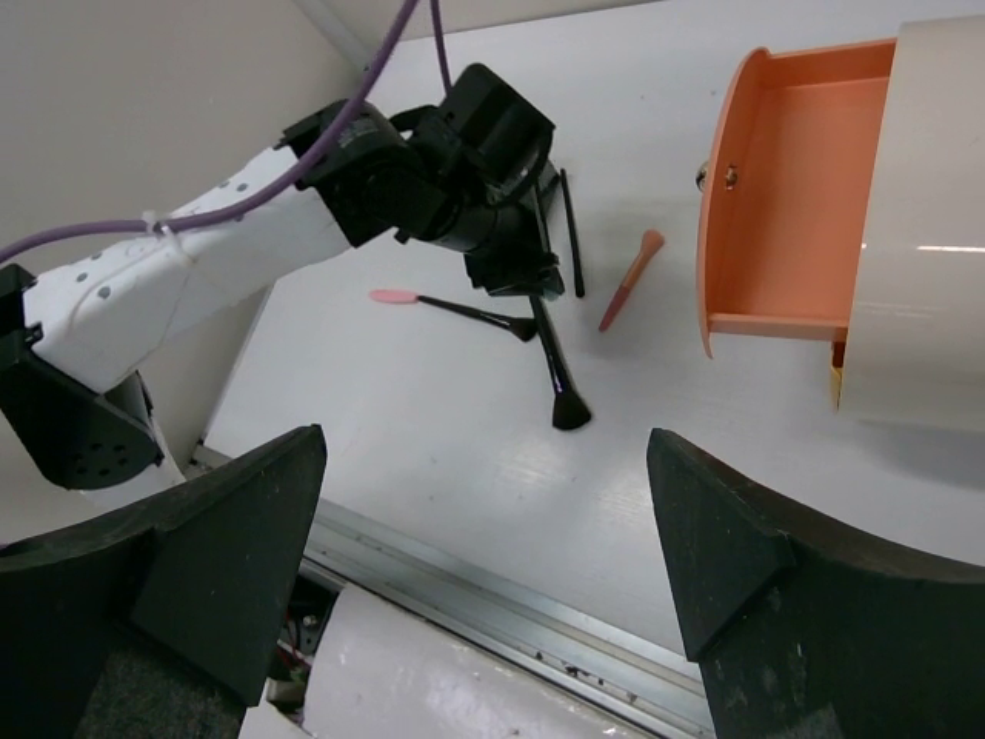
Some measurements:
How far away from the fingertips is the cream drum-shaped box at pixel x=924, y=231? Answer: 25.0 cm
